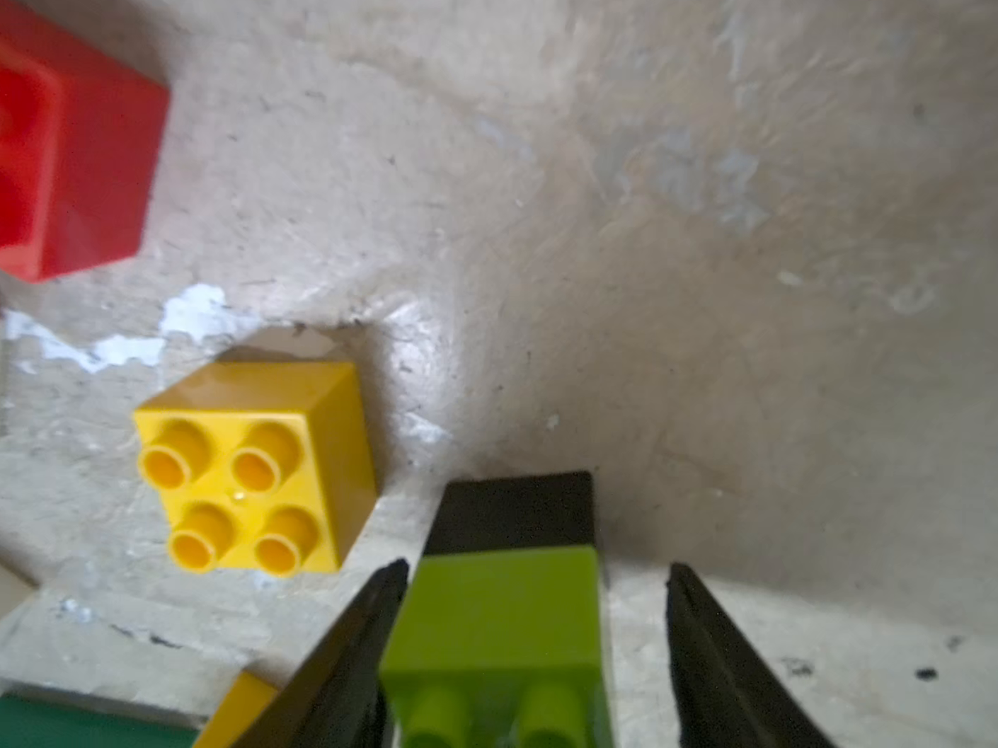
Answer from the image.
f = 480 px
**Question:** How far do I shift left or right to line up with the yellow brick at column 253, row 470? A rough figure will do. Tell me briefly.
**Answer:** 2 inches left, approximately.

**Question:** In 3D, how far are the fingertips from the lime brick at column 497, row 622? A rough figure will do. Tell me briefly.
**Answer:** 1 inch in a straight line.

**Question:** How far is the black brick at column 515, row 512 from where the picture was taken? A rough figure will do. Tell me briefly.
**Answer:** It's 4 inches away.

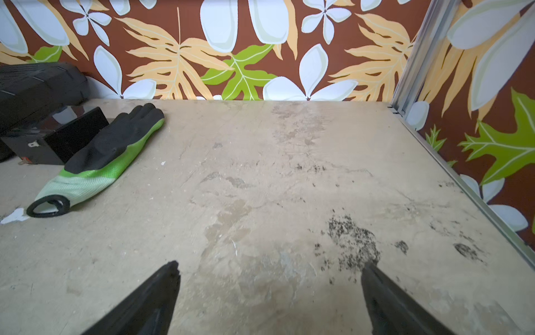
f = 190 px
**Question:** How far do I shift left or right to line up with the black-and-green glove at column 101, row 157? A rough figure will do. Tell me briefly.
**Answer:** 10 inches left, approximately.

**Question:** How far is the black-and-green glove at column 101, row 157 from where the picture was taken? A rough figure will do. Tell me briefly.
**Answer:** It's 11 inches away.

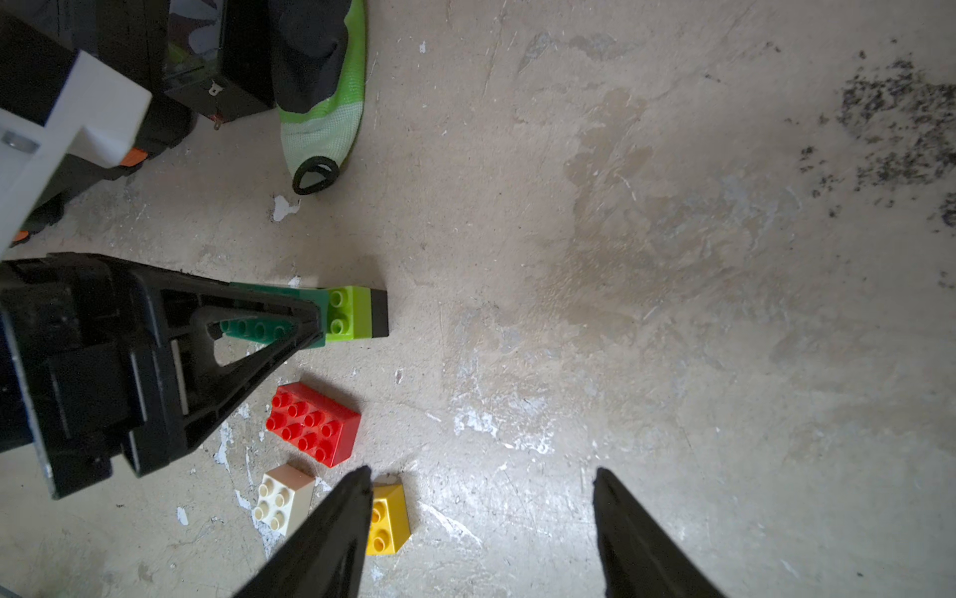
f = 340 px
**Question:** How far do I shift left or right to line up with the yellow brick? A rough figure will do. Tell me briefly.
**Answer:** 2 inches left, approximately.

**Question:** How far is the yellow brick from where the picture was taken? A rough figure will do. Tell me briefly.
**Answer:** It's 8 inches away.

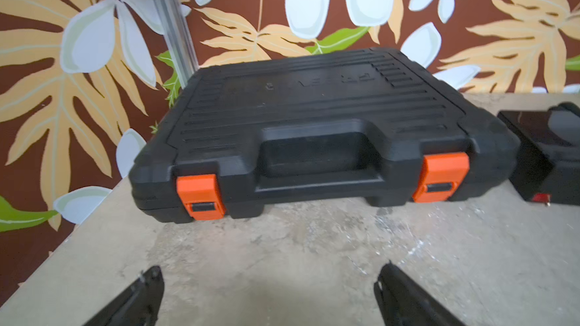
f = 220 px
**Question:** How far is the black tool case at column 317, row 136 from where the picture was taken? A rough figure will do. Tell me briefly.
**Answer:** It's 9 inches away.

